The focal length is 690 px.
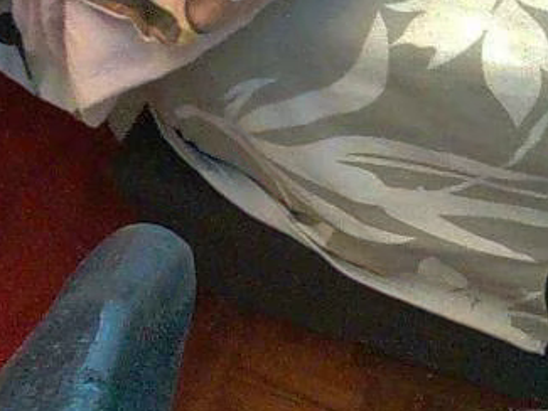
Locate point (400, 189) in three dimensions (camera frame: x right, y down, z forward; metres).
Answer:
(0.066, -0.008, 0.348)

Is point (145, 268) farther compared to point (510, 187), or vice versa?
point (510, 187)

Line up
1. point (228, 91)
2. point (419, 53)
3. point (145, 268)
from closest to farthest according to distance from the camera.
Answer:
point (145, 268)
point (419, 53)
point (228, 91)

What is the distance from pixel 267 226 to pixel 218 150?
0.07 meters

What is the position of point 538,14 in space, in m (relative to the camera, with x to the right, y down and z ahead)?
(0.107, -0.077, 0.267)

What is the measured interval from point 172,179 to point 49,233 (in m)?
0.14

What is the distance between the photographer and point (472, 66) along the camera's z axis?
280mm

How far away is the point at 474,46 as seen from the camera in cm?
27.8

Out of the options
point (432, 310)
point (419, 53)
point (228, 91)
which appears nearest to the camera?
point (419, 53)

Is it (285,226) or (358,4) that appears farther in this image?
(285,226)

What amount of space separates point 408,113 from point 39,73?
0.20 metres

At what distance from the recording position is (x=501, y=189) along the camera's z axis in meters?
0.32

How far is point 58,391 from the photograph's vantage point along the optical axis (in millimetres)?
62

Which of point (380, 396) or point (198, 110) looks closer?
point (198, 110)

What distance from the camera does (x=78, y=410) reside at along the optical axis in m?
0.06

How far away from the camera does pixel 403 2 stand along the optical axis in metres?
0.29

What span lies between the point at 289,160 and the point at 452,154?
0.301 ft

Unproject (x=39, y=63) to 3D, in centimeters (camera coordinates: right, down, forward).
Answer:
(-12.3, -7.5, 36.5)

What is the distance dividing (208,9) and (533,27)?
0.428ft

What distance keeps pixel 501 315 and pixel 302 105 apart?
18.2 centimetres

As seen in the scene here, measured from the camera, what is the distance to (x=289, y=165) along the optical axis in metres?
0.37

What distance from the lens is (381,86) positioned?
0.30 m

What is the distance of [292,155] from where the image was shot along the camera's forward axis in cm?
36.1
